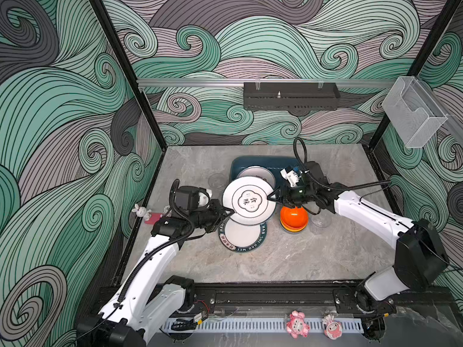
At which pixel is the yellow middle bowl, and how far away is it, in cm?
(291, 230), 86.2 cm
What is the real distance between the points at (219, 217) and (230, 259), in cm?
26.9
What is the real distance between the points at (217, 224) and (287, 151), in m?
0.672
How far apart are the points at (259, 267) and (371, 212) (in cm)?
49.1
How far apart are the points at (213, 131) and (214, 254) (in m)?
0.671
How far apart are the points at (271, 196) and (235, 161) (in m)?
0.356
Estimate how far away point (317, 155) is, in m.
1.202
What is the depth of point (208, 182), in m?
0.979
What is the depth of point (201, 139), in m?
1.248
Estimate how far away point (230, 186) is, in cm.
82.2
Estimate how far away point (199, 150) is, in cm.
123.6
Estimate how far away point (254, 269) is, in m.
0.822
